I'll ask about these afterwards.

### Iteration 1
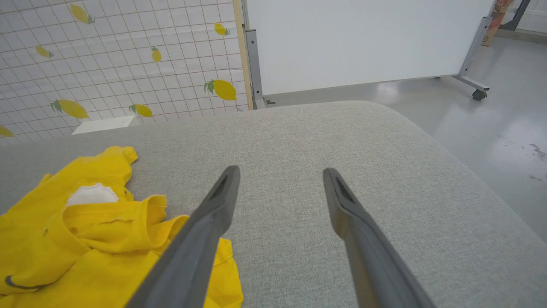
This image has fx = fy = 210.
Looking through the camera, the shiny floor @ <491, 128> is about 84.6 centimeters away.

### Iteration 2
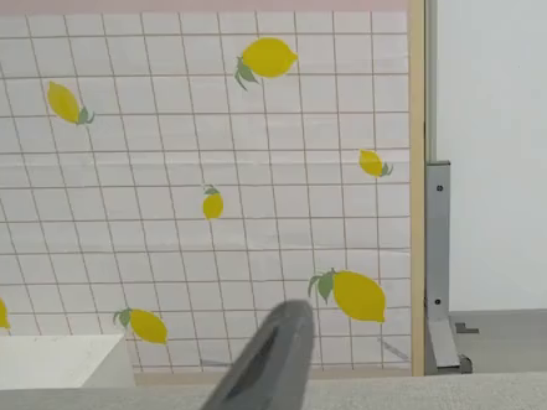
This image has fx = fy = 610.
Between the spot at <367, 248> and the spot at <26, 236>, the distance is 49.7 centimeters.
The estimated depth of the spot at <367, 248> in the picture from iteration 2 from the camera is 89.0 centimeters.

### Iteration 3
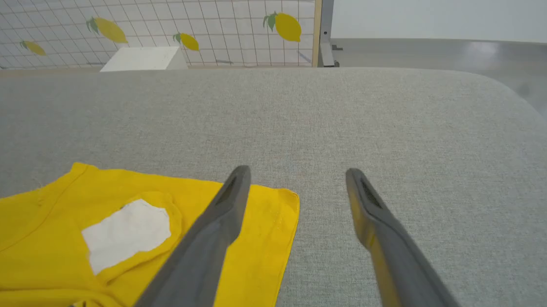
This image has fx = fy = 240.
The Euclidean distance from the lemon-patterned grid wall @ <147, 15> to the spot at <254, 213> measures 81.3 centimeters.
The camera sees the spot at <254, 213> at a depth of 19.8 centimeters.

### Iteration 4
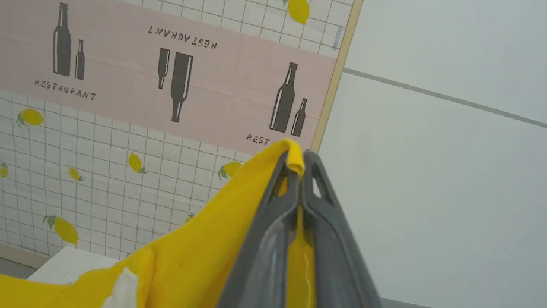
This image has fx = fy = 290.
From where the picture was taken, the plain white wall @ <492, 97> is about 84.8 centimeters away.
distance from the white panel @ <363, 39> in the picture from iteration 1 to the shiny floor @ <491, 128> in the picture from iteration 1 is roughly 66.4 centimeters
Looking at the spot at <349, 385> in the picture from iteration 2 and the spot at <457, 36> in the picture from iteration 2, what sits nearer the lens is the spot at <349, 385> in the picture from iteration 2.
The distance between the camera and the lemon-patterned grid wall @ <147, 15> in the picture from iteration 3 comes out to 74.4 centimeters.
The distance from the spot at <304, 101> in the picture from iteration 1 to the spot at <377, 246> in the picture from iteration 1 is 106.6 centimeters.
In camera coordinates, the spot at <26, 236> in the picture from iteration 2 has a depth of 98.1 centimeters.
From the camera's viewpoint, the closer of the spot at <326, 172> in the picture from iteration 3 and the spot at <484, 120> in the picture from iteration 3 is the spot at <326, 172> in the picture from iteration 3.
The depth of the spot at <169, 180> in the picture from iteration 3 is 22.4 centimeters.
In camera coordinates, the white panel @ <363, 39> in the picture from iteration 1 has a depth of 93.4 centimeters.
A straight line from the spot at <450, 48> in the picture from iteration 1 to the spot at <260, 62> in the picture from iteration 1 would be 95.7 centimeters long.
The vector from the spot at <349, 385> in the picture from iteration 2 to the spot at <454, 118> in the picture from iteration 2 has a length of 65.0 centimeters.
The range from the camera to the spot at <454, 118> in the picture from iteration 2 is 98.1 centimeters.
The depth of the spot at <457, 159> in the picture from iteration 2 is 100.0 centimeters.
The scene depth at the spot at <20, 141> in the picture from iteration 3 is 27.2 centimeters.
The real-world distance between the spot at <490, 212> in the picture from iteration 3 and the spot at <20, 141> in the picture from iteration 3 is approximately 48.6 centimeters.
